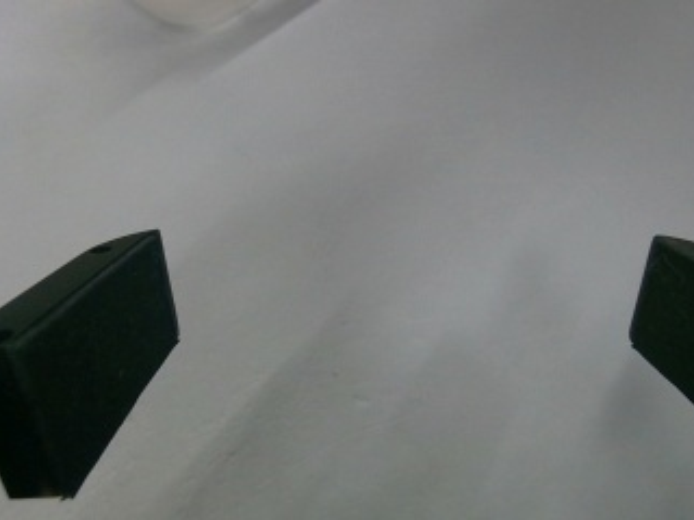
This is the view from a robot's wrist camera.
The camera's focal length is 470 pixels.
### Depth of point (137, 421) from the viewer? Report lengths in m. Digits only.
0.12

### Now find how far point (137, 421) is from point (664, 85). Report lengths in m. Digits only.
0.20

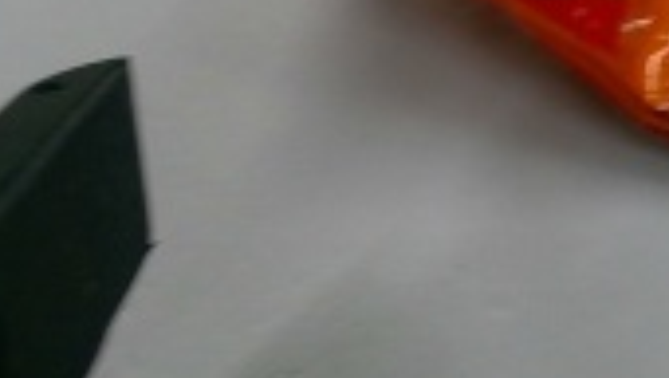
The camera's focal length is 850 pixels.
### Depth of point (308, 5) from the viewer? Report lengths in m. Digits only.
0.17

### Now find how far point (13, 250) is from point (486, 210). Report lengths in m. Digits only.
0.09

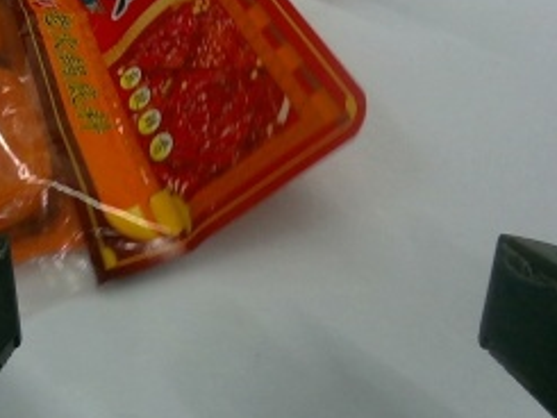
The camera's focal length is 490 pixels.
### Depth of point (35, 17) from the viewer? Report lengths in m. Digits only.
0.17

### Now find how far point (351, 98) is from point (328, 391). Report lengths in m. Digits only.
0.08

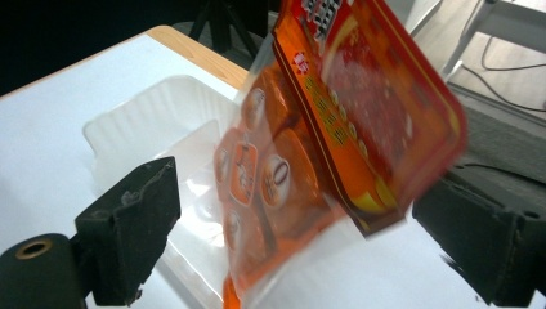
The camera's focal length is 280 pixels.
### Depth of point (334, 286) from the viewer? Report lengths in m. Digits only.
0.27

### Now find how far point (334, 286) is from point (99, 287). Report lengths in m. Digits only.
0.25

